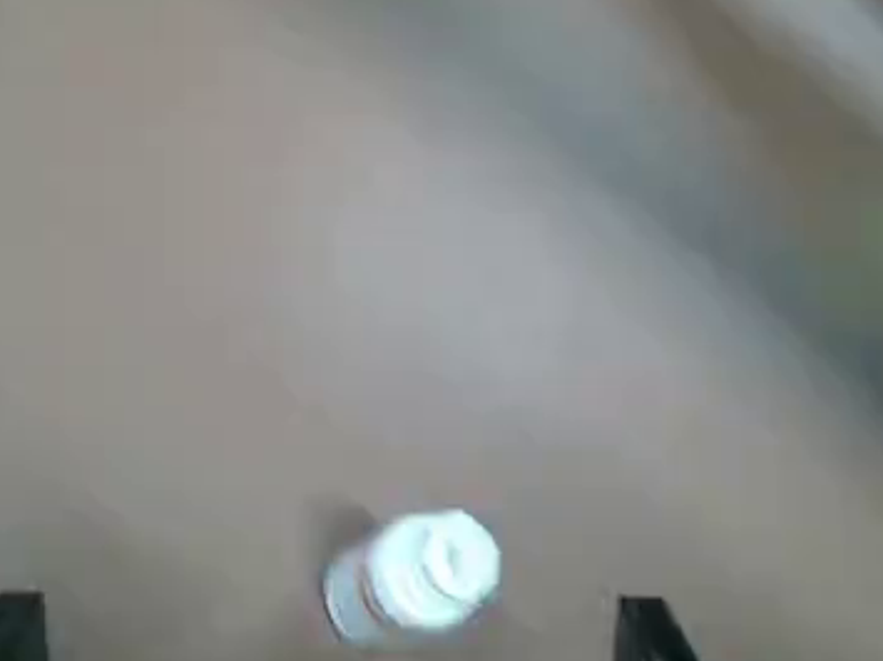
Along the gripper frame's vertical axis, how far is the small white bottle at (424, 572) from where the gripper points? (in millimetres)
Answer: 44 mm down.
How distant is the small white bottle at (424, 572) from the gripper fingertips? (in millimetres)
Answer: About 128 mm.
